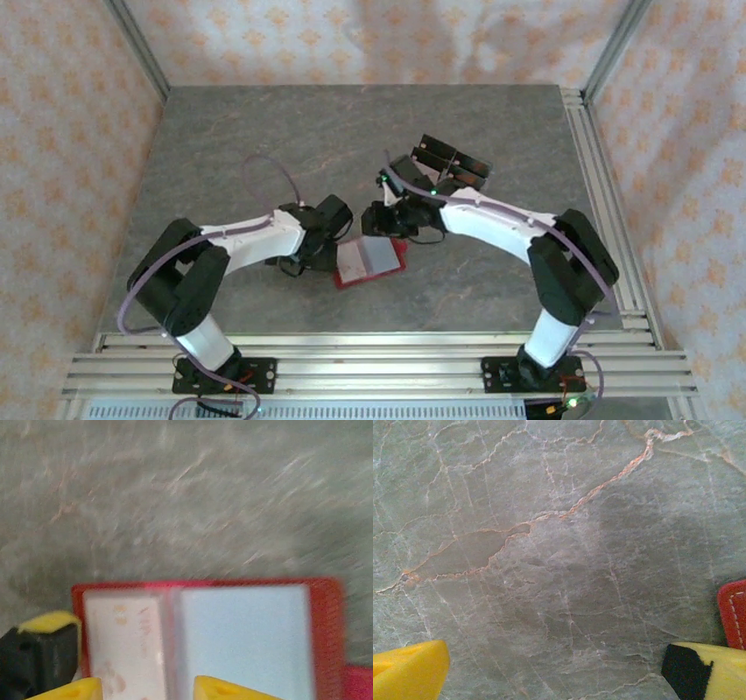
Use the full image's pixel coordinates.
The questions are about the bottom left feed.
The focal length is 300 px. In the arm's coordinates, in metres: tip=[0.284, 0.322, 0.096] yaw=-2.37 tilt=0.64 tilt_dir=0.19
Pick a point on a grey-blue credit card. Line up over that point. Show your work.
Grey-blue credit card: pixel (248, 649)
Where the gripper would land: (222, 629)
Gap right in the picture ≈ 0.014 m
Gap up in the picture ≈ -0.008 m
Picture right, in the arm's axes = (cos(yaw), sin(yaw)) = (cos(-2.37), sin(-2.37)) = (-0.717, -0.697)
Picture up, in the arm's axes = (-sin(yaw), cos(yaw)) = (0.697, -0.717)
Move = gap right × picture right + gap up × picture up = 0.014 × (-0.717, -0.697) + (-0.008) × (0.697, -0.717) = (-0.016, -0.004) m
Goal = tip + move = (0.284, 0.322) + (-0.016, -0.004) = (0.268, 0.318) m
Distance to move = √((-0.016)² + (-0.004)²) = 0.016 m
Lined up already (within 0.02 m)? 0.016 < 0.02, so yes
